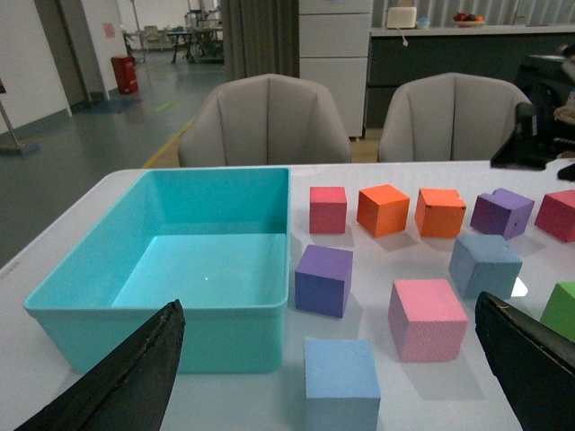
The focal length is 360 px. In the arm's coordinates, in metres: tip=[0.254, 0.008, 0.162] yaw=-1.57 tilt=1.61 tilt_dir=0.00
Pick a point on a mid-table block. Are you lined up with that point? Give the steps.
Mid-table block: at (484, 262)
Where the gripper would land if lowered vertically: below the image
Offset right in the image ≈ 0.232 m
Offset up in the image ≈ 0.270 m
Image right, in the arm's axes = (cos(yaw), sin(yaw)) = (cos(-1.57), sin(-1.57)) = (0.001, -1.000)
Image up, in the arm's axes = (-sin(yaw), cos(yaw)) = (1.000, 0.001)
Move = offset right * image right + offset up * image up = 0.232 * (0.001, -1.000) + 0.270 * (1.000, 0.001) = (0.270, -0.232) m
New position = tip + move = (0.254, 0.008) + (0.270, -0.232) = (0.524, -0.224) m
Length of the move = sqrt(0.270^2 + (-0.232)^2) = 0.356 m
Lined up (within 0.02 m)? 0.356 >= 0.02, so no
